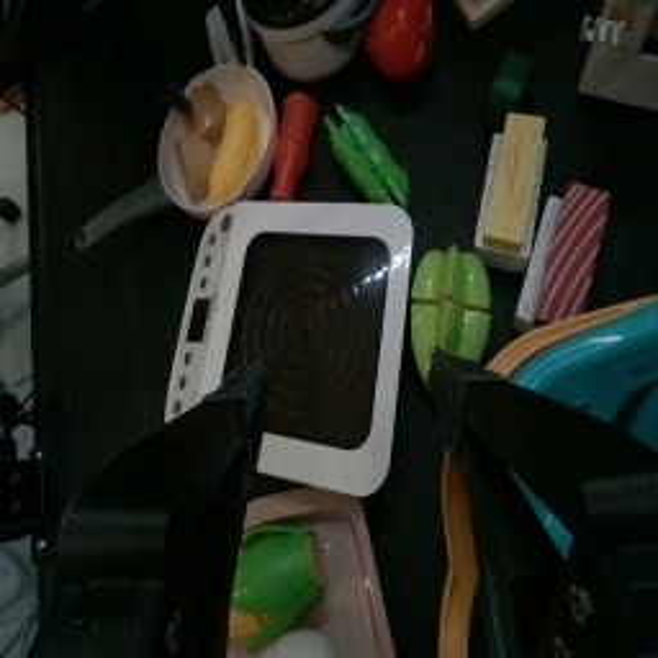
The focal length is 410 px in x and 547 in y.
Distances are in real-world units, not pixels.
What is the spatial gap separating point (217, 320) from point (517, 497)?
261mm

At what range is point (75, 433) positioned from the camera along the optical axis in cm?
37.5

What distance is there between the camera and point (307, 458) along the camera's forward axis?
0.275 meters

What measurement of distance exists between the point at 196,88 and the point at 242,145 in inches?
3.17

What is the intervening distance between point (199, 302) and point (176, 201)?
83mm

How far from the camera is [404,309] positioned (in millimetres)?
275

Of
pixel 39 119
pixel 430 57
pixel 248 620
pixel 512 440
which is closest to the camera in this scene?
pixel 512 440

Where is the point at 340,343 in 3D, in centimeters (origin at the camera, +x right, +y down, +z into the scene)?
(0.7, 0.8, 28.7)

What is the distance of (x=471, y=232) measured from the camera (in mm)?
306

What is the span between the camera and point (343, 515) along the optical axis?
0.282 meters

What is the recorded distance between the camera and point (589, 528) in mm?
71

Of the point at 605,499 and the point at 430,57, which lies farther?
the point at 430,57

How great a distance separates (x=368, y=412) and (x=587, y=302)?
15.8cm

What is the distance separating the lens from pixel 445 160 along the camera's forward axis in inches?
12.97

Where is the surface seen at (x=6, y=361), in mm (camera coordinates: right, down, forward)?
(-1253, 98, 1541)

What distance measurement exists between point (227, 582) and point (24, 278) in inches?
77.71

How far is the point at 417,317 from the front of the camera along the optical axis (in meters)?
0.271

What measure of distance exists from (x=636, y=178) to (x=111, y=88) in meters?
0.562

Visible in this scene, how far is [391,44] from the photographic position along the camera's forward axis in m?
0.335

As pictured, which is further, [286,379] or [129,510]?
[286,379]

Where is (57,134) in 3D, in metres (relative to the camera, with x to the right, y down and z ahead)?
(-0.350, -0.185, 0.511)

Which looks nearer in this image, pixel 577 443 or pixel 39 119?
pixel 577 443

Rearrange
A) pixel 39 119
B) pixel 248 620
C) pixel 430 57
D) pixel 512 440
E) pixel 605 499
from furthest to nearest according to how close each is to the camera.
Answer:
pixel 39 119, pixel 430 57, pixel 248 620, pixel 512 440, pixel 605 499
